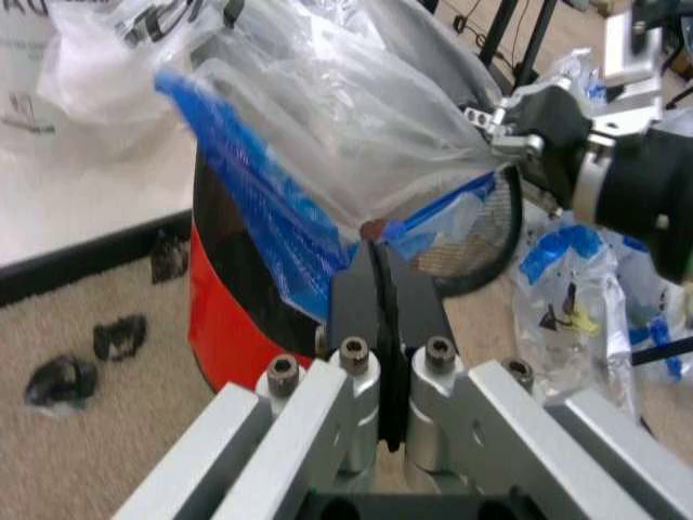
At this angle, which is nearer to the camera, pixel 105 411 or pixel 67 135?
pixel 67 135

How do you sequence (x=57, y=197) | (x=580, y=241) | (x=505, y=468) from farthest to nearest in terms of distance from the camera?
(x=580, y=241) → (x=57, y=197) → (x=505, y=468)

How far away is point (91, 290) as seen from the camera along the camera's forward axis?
1.705 ft

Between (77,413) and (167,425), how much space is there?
0.105 meters

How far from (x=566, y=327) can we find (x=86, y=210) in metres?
0.856

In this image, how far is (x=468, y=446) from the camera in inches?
3.02

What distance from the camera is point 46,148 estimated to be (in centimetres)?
31.0

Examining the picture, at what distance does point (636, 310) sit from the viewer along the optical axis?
76.4 centimetres

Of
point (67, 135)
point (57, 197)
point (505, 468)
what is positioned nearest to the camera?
point (505, 468)

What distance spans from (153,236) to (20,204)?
0.171 m

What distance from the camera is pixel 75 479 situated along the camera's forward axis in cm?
39.9

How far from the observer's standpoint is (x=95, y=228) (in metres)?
0.500

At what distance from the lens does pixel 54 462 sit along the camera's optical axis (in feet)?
1.316

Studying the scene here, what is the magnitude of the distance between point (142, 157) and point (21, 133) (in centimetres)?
19.3

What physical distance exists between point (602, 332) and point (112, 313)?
0.889 meters

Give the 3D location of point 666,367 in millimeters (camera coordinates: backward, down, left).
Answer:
(-750, 174, -687)

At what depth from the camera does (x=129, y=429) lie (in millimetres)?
443

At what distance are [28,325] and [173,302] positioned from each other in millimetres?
178

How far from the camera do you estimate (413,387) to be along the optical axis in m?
0.088

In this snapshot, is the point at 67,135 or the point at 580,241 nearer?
the point at 67,135

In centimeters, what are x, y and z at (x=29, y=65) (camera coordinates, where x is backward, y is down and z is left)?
(-28.2, -11.8, 25.6)

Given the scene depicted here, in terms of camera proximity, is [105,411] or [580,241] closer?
[105,411]

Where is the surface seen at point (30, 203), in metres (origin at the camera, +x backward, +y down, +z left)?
(-0.425, -0.052, 0.386)
